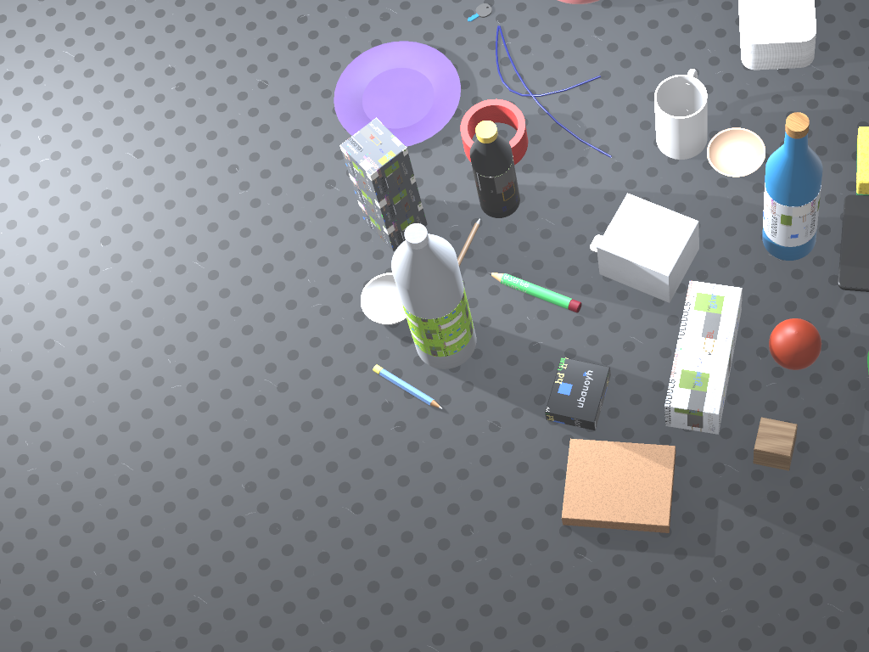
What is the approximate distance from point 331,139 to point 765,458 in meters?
0.842

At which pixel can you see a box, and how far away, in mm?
(384, 182), 2614 mm

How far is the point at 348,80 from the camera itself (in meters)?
2.901

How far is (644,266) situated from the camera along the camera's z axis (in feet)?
8.555

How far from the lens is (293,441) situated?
2.643 metres

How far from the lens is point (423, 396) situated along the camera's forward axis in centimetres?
263.7

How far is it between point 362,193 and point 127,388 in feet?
1.456

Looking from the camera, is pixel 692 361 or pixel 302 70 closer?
pixel 692 361

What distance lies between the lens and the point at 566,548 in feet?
8.258

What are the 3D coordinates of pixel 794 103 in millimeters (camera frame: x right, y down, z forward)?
(537, -331, 2790)

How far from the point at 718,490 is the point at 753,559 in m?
0.107

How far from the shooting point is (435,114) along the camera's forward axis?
2854 mm

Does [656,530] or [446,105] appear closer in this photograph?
[656,530]

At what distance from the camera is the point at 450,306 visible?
251.4 centimetres

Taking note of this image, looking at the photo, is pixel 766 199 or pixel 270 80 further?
pixel 270 80

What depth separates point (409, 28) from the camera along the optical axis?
294.7 centimetres

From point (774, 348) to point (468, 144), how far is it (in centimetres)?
55.7

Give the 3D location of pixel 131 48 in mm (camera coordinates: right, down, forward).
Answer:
(-485, -445, 3001)
